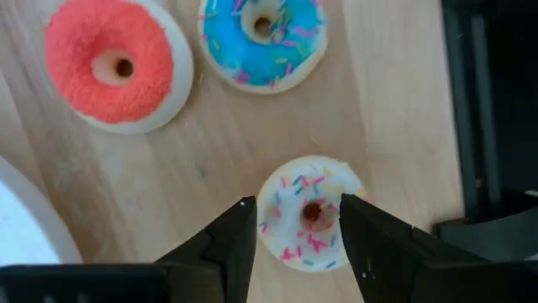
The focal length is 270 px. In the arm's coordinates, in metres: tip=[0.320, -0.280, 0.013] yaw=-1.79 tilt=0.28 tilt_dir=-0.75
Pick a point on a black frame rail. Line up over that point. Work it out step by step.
Black frame rail: pixel (492, 110)
Where the gripper would land: (295, 199)
Offset right in the picture ≈ 0.097 m
Offset up in the picture ≈ 0.036 m
Picture right, in the arm's axes = (cos(yaw), sin(yaw)) = (cos(-1.79), sin(-1.79)) = (-0.217, -0.976)
Picture up, in the arm's axes = (-sin(yaw), cos(yaw)) = (0.976, -0.217)
Move = offset right × picture right + offset up × picture up = 0.097 × (-0.217, -0.976) + 0.036 × (0.976, -0.217) = (0.014, -0.102) m
Goal = tip + move = (0.320, -0.280) + (0.014, -0.102) = (0.334, -0.382) m
Distance to move = √(0.014² + (-0.102)²) = 0.103 m
Lined up before the move (within 0.02 m)? 0.103 ≥ 0.02, so no
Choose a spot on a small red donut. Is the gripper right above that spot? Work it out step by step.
Small red donut: pixel (110, 62)
Where the gripper would land: (295, 199)
Offset right in the picture ≈ -0.069 m
Offset up in the picture ≈ 0.053 m
Picture right, in the arm's axes = (cos(yaw), sin(yaw)) = (cos(-1.79), sin(-1.79)) = (-0.217, -0.976)
Picture up, in the arm's axes = (-sin(yaw), cos(yaw)) = (0.976, -0.217)
Move = offset right × picture right + offset up × picture up = -0.069 × (-0.217, -0.976) + 0.053 × (0.976, -0.217) = (0.067, 0.056) m
Goal = tip + move = (0.320, -0.280) + (0.067, 0.056) = (0.387, -0.224) m
Distance to move = √(0.067² + 0.056²) = 0.087 m
Lined up (within 0.02 m)? 0.087 ≥ 0.02, so no
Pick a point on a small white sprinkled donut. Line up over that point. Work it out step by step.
Small white sprinkled donut: pixel (310, 222)
Where the gripper would land: (295, 199)
Offset right in the picture ≈ 0.007 m
Offset up in the picture ≈ -0.011 m
Picture right, in the arm's axes = (cos(yaw), sin(yaw)) = (cos(-1.79), sin(-1.79)) = (-0.217, -0.976)
Picture up, in the arm's axes = (-sin(yaw), cos(yaw)) = (0.976, -0.217)
Move = offset right × picture right + offset up × picture up = 0.007 × (-0.217, -0.976) + (-0.011) × (0.976, -0.217) = (-0.012, -0.004) m
Goal = tip + move = (0.320, -0.280) + (-0.012, -0.004) = (0.308, -0.284) m
Distance to move = √((-0.012)² + (-0.004)²) = 0.013 m
Lined up before the move (within 0.02 m)? 0.013 < 0.02, so yes
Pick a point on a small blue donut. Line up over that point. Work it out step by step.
Small blue donut: pixel (262, 34)
Where the gripper would land: (295, 199)
Offset right in the picture ≈ -0.013 m
Offset up in the picture ≈ 0.064 m
Picture right, in the arm's axes = (cos(yaw), sin(yaw)) = (cos(-1.79), sin(-1.79)) = (-0.217, -0.976)
Picture up, in the arm's axes = (-sin(yaw), cos(yaw)) = (0.976, -0.217)
Move = offset right × picture right + offset up × picture up = -0.013 × (-0.217, -0.976) + 0.064 × (0.976, -0.217) = (0.065, -0.001) m
Goal = tip + move = (0.320, -0.280) + (0.065, -0.001) = (0.385, -0.281) m
Distance to move = √(0.065² + (-0.001)²) = 0.065 m
Lined up before the move (within 0.02 m)? 0.065 ≥ 0.02, so no
